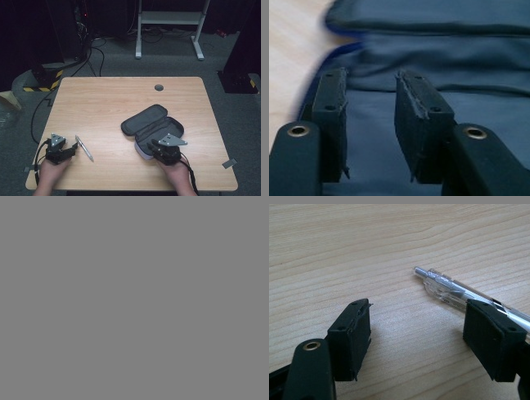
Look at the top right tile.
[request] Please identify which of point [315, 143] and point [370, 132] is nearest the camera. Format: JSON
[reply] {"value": "point [315, 143]"}
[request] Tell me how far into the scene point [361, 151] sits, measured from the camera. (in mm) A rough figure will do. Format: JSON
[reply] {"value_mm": 159}
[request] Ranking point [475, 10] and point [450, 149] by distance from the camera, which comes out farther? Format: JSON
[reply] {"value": "point [475, 10]"}
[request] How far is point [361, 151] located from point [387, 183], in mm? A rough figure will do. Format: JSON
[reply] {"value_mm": 26}
